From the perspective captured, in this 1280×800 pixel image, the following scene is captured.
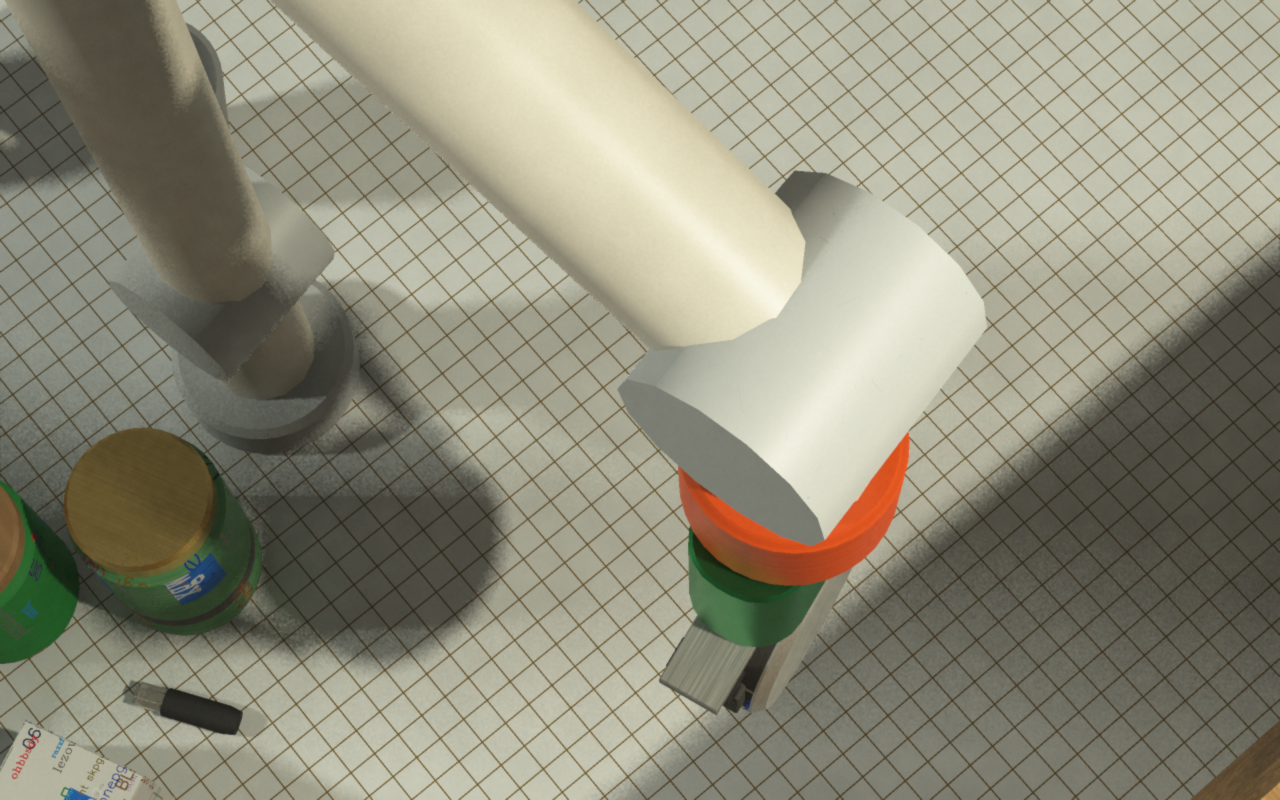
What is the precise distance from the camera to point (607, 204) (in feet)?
2.038

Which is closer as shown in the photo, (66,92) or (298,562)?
(66,92)

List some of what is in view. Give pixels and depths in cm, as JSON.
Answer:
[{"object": "jar", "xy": [162, 531], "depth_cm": 109.1}]

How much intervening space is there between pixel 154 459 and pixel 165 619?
0.107 metres

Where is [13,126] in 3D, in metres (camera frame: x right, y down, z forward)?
(-0.336, -0.147, 1.297)

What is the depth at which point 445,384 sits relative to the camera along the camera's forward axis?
1253 millimetres

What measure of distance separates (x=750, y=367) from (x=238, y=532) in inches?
22.31

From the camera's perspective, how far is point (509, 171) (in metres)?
0.620

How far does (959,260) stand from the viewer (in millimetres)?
1273

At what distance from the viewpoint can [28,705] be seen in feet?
3.952

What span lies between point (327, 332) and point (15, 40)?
257mm

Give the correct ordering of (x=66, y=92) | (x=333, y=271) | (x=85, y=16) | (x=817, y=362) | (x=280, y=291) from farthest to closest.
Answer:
(x=333, y=271), (x=280, y=291), (x=66, y=92), (x=85, y=16), (x=817, y=362)

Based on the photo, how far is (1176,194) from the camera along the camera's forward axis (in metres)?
1.284

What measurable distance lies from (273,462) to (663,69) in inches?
11.74

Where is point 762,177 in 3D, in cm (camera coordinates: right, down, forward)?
(6.5, -11.9, 128.7)

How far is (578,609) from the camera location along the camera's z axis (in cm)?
121.8

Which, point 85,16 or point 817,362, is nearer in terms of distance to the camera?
point 817,362

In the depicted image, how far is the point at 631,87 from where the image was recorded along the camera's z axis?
624mm
